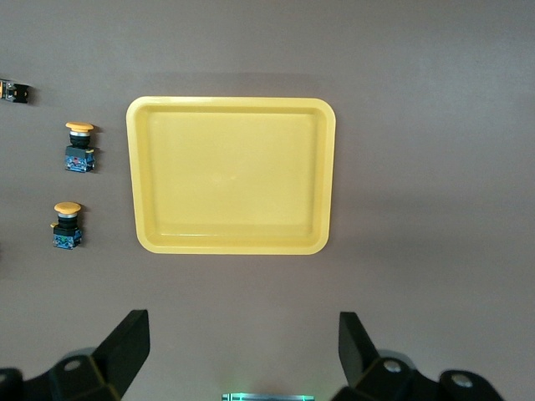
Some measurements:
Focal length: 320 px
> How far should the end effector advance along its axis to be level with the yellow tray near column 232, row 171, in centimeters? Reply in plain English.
The forward distance from the fingertips along the tool axis to the yellow tray near column 232, row 171 is 40.5 cm.
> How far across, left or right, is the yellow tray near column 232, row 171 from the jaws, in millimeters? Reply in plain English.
The TCP must translate sideways to align with the yellow tray near column 232, row 171, by 49 mm to the left.
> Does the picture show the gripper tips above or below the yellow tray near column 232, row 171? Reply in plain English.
The gripper tips appear below the yellow tray near column 232, row 171 in the picture.
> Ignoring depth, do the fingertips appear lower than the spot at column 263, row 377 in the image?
No.
